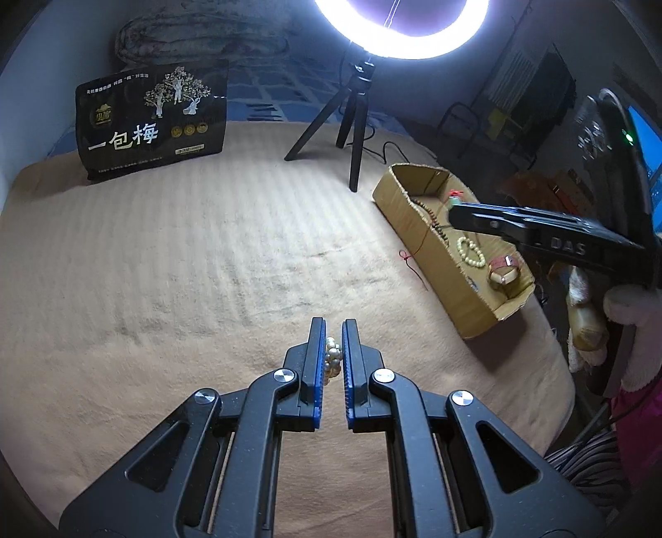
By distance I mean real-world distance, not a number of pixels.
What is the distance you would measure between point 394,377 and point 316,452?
15.5cm

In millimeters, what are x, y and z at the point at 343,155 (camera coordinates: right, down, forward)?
(23, -198, 452)

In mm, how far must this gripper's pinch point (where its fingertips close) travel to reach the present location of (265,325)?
117

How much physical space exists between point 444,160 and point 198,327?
5.634 feet

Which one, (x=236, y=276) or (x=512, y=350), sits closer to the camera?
(x=236, y=276)

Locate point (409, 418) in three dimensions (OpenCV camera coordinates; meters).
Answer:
(0.022, 0.044, 0.059)

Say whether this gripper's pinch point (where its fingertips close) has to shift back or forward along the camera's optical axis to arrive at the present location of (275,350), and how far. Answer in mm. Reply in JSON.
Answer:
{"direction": "forward", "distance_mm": 85}

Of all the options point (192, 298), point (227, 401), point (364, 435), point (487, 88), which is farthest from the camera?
point (487, 88)

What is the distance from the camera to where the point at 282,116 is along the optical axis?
1.687ft

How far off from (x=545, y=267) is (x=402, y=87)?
5.280 ft

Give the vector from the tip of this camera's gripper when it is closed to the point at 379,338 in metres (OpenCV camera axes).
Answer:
(0.049, 0.046, 0.121)

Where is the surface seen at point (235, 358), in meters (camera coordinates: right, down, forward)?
(-0.084, 0.085, 0.199)

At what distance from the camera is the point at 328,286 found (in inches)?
10.76

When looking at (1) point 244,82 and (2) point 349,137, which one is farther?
(1) point 244,82

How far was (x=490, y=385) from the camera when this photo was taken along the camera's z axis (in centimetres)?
25.3

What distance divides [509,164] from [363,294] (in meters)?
3.06

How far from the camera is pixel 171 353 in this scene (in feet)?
0.59

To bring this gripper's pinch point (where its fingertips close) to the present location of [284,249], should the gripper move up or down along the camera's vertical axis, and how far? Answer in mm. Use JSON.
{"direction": "up", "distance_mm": 48}

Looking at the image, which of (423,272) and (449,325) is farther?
(423,272)

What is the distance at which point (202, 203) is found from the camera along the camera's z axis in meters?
0.29

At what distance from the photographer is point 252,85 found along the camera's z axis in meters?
0.62

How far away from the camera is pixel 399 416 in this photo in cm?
6.1

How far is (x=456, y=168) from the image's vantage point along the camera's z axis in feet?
4.86

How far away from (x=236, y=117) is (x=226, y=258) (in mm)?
389

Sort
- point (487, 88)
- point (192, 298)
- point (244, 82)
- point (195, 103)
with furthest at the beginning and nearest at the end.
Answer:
1. point (487, 88)
2. point (244, 82)
3. point (195, 103)
4. point (192, 298)

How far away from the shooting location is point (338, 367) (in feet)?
0.37

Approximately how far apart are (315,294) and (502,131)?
2295mm
